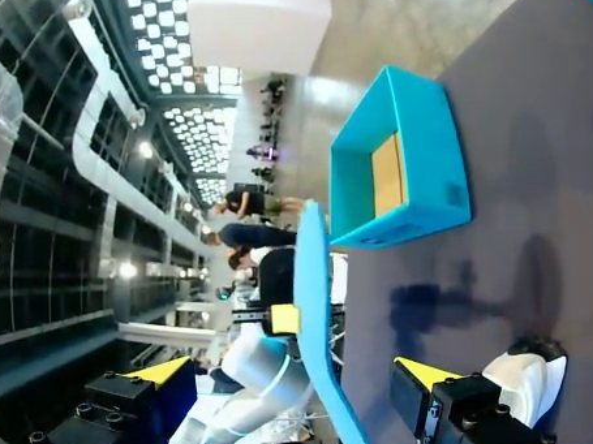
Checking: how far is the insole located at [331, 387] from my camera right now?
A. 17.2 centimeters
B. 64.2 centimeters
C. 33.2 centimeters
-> A. 17.2 centimeters
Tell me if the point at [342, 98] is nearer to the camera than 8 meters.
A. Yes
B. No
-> A. Yes
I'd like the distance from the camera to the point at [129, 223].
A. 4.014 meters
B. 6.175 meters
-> B. 6.175 meters
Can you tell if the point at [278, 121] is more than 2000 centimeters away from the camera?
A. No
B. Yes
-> A. No
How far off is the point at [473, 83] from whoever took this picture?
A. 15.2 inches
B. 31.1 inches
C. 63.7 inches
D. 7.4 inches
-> A. 15.2 inches
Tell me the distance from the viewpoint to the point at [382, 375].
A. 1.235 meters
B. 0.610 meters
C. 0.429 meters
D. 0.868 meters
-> B. 0.610 meters
